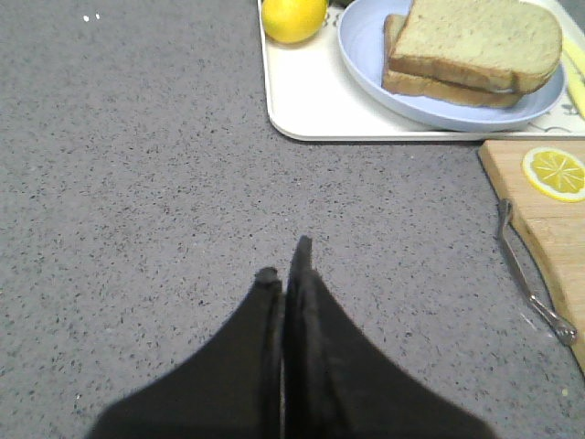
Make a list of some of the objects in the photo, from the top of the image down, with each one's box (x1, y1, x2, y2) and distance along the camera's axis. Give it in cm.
- light blue plate: [338, 0, 566, 133]; 50.4 cm
- white tray: [260, 0, 585, 142]; 43.5 cm
- sandwich: [382, 0, 562, 107]; 40.4 cm
- wooden cutting board: [479, 141, 585, 371]; 34.1 cm
- lemon slice: [522, 147, 585, 202]; 37.4 cm
- metal double-ended scoop: [498, 198, 578, 346]; 29.7 cm

